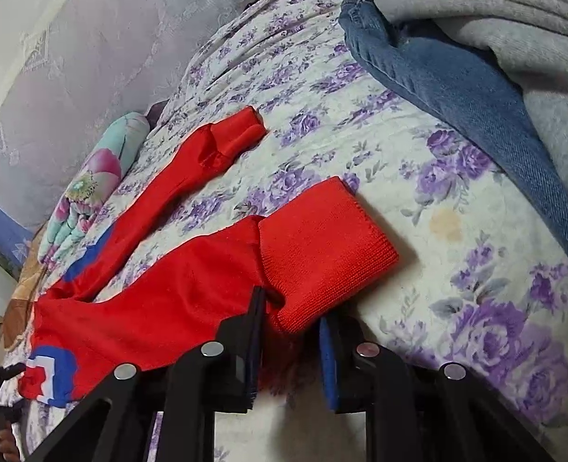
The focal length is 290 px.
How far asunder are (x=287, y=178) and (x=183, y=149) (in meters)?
0.190

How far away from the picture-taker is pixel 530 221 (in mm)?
70

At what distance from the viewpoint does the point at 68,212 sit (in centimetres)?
58.0

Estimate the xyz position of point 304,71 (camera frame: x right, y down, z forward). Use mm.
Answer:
(25, -204, 329)

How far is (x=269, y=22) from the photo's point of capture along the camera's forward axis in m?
0.547

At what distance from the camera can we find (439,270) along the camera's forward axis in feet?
0.281

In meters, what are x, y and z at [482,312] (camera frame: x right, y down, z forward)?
(0.059, 0.025, 0.068)

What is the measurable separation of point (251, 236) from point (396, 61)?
0.426 feet

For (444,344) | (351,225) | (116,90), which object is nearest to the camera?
(444,344)

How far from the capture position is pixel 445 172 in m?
0.106

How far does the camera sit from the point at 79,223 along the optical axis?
0.572 m

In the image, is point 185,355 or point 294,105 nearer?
point 185,355

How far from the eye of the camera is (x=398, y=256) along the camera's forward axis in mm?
99

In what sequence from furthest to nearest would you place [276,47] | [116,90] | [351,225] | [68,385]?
1. [116,90]
2. [276,47]
3. [68,385]
4. [351,225]

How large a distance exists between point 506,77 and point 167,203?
0.307 m

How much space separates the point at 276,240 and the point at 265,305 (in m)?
0.037

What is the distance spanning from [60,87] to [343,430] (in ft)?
3.742

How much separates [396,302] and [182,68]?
0.885 m

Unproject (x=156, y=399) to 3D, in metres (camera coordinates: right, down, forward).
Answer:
(-0.035, 0.046, 0.063)

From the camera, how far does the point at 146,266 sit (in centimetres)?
24.3

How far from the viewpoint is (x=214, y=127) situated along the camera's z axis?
31.1cm

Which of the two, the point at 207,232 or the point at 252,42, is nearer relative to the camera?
the point at 207,232

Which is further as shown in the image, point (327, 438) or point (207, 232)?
point (207, 232)
